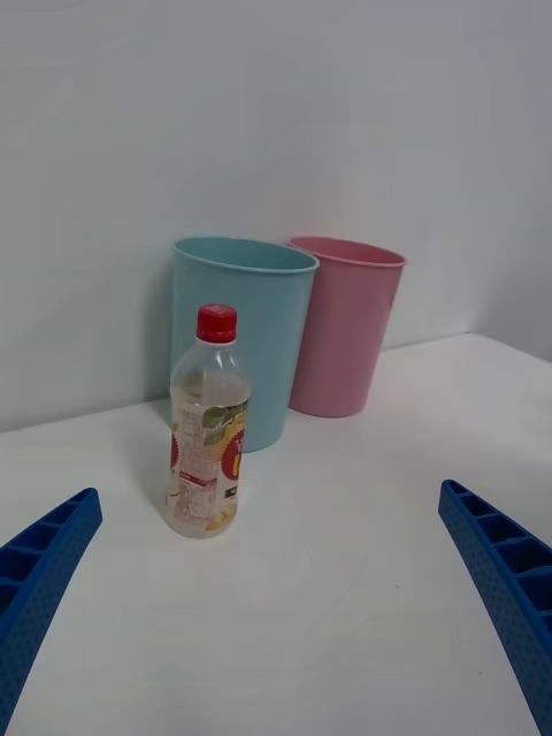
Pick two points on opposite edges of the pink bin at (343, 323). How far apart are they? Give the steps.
True size ≈ 26.7 cm
Edge pixels: (346, 240), (346, 416)
Apparent size = 416 - 240 = 176 px
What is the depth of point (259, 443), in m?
0.541
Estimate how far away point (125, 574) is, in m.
0.365
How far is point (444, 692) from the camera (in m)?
0.295
